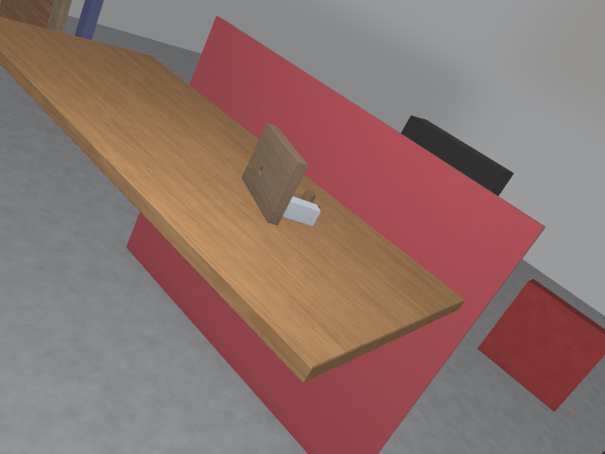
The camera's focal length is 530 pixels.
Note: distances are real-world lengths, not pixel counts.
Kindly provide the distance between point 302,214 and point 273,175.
about 108 mm
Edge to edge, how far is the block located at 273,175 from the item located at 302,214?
about 15 mm
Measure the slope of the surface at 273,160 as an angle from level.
about 90 deg
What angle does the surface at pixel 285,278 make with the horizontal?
about 0 deg
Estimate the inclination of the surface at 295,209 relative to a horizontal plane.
about 89 deg
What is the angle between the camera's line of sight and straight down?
about 68 deg
